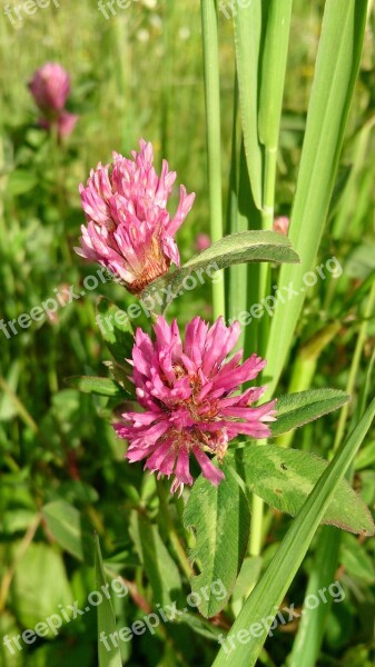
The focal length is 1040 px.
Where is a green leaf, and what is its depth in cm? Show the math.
Position in the image: (225, 259)
Edges: (142, 292), (287, 238)
Size in pixels = √((287 − 142)² + (292 − 238)²) = 155 px
Real size ≈ 2.5 cm
Distance from the camera = focal length × real size / size in pixels = 1040 × 2.5 / 155 = 16.8 cm
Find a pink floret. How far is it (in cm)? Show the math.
Position in the image: (190, 398)
Edges: (173, 491), (219, 318)
Size in pixels = √((219 − 173)² + (491 − 318)²) = 179 px
Real size ≈ 3.0 cm
Distance from the camera = focal length × real size / size in pixels = 1040 × 3.0 / 179 = 17.4 cm
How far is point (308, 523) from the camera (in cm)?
16.3
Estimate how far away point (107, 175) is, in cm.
18.0
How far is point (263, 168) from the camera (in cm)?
20.4
